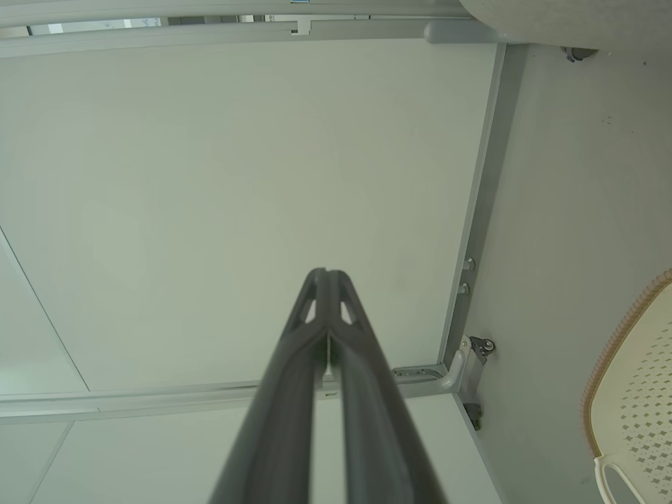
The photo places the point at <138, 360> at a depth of 1011 millimetres.
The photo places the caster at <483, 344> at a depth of 948 millimetres.
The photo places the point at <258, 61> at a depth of 677 millimetres.
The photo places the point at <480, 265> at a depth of 996 millimetres.
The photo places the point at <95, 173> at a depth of 733 millimetres.
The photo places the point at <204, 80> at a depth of 680 millimetres.
